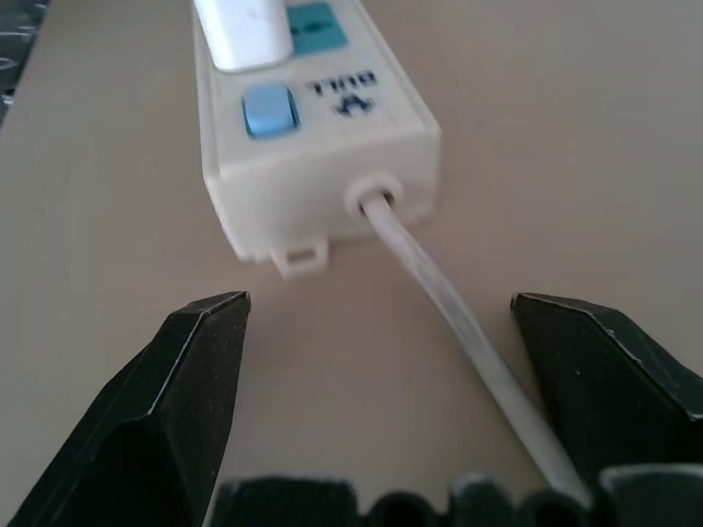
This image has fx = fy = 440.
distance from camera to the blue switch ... 10.4cm.
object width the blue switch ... 1.3cm.
